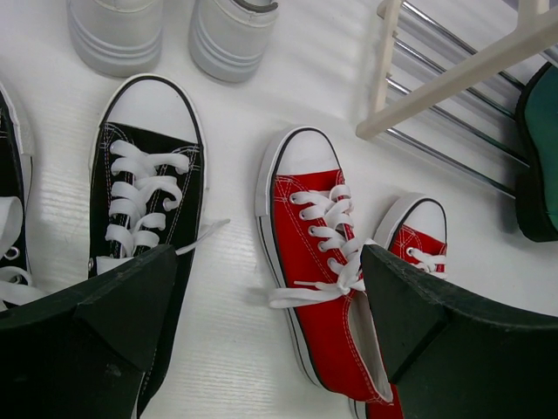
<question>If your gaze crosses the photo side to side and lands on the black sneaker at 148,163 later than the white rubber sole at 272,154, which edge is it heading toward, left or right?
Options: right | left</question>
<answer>left</answer>
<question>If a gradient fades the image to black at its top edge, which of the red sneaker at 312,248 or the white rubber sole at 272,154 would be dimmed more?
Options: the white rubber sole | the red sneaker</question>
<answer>the white rubber sole</answer>
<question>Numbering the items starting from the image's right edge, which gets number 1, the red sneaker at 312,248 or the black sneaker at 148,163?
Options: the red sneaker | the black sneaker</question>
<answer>the red sneaker</answer>
